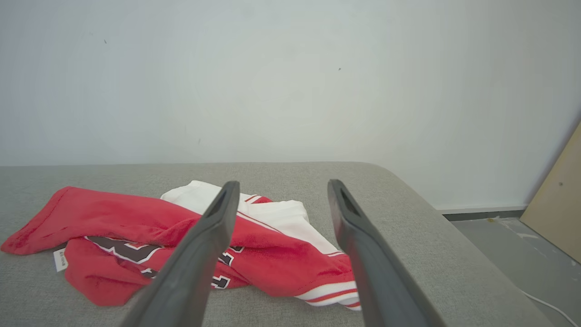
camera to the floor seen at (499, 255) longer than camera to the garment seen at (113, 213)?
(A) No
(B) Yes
B
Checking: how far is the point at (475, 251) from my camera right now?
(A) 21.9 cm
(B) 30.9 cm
B
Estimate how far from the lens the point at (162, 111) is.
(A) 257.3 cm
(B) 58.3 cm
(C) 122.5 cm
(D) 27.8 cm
B
